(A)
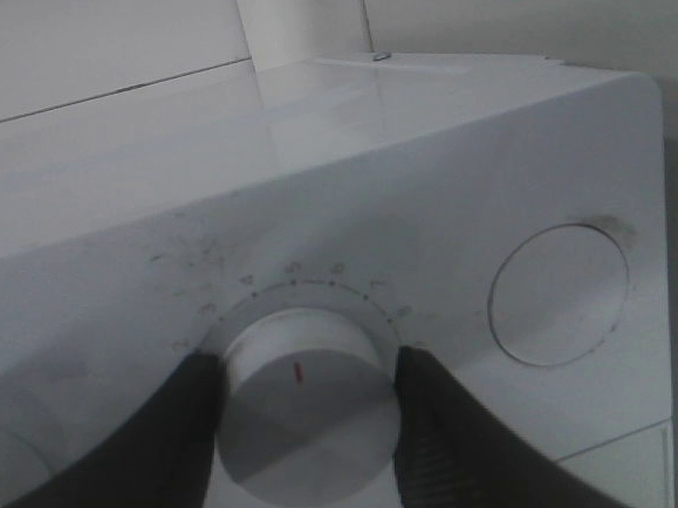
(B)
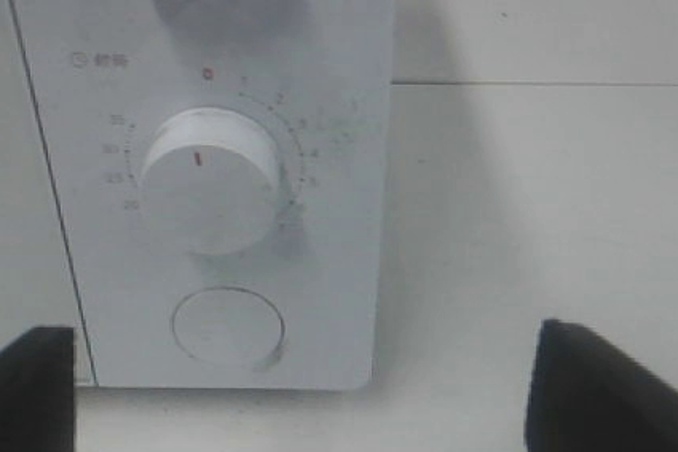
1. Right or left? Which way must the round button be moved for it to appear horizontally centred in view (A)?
Left.
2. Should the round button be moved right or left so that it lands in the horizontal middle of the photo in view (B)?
Right.
